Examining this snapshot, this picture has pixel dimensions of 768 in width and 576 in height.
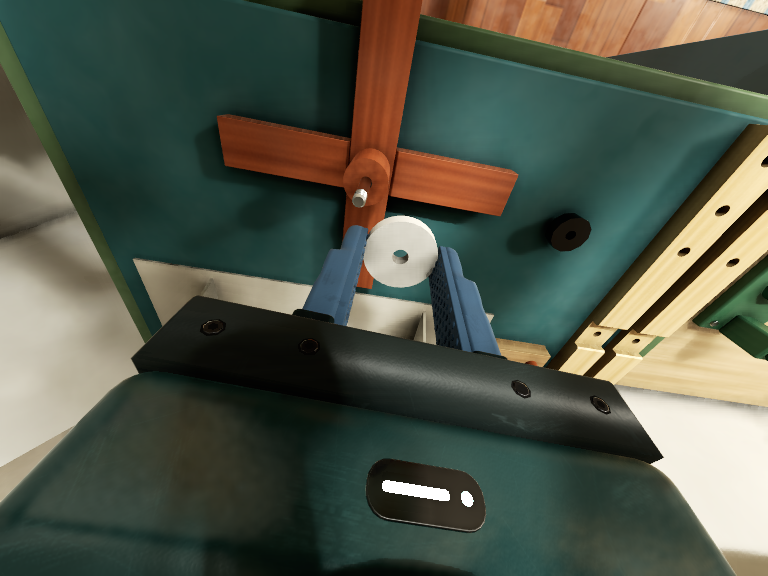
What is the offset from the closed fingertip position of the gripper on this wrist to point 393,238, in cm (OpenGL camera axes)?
(-0.4, 0.5, 1.3)

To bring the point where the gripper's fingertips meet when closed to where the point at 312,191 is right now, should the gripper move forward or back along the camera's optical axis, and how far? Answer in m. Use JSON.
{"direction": "forward", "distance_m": 0.100}

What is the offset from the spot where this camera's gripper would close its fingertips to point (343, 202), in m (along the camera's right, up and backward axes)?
(-0.047, 0.061, -0.105)

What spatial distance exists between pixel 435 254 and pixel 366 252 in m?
0.037

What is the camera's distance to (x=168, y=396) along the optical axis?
4.5cm

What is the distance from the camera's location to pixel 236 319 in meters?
0.061

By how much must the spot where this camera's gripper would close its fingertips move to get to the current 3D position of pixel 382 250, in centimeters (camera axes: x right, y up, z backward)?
(-1.0, 0.0, 0.8)

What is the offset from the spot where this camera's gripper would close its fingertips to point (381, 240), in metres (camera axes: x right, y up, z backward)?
(-0.010, 0.005, 0.012)

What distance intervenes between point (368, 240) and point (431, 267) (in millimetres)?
37

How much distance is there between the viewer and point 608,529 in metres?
0.044

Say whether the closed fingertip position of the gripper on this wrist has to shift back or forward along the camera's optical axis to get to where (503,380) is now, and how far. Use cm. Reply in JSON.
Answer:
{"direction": "back", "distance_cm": 8.6}

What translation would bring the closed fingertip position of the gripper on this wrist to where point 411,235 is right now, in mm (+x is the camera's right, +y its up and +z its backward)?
(5, 7, 14)

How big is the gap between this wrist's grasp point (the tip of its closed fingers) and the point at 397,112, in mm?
118

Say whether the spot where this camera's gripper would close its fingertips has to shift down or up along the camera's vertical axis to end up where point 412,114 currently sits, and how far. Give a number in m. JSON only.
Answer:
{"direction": "up", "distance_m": 0.117}

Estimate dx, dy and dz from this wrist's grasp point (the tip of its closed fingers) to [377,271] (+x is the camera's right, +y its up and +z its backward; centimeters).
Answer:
(-1.3, -1.1, 0.1)

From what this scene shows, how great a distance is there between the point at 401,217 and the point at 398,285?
0.039 meters

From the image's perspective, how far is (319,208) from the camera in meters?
0.261

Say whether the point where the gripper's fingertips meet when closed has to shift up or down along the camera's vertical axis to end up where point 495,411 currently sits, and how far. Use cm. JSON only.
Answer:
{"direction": "down", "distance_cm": 4.6}

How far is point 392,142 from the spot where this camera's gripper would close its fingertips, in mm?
109

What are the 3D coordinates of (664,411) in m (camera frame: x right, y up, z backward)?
(0.611, -0.269, -0.587)
